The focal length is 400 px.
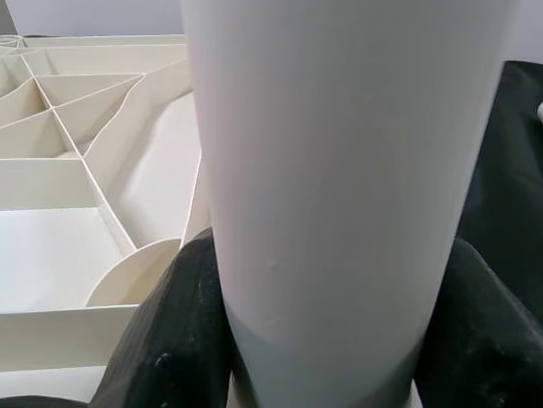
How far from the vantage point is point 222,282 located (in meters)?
0.062

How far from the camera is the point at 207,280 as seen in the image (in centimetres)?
6.5

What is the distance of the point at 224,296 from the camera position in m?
0.063

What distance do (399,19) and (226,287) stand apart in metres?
0.043

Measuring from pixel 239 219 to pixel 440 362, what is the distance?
40mm

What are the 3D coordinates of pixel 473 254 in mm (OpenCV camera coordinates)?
(35, 9, 67)

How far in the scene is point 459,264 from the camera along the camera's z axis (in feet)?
0.213

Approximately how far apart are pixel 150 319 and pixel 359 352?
0.032m

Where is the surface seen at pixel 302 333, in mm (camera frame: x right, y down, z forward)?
(4, 18, 56)

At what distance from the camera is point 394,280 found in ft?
0.176

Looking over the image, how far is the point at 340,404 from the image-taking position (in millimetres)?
63

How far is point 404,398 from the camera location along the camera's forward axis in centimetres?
6.8

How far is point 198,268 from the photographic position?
0.068m

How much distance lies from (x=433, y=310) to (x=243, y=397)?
0.036m

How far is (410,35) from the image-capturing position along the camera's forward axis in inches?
1.67

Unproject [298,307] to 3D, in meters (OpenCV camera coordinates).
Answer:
(0.004, 0.014, 0.054)
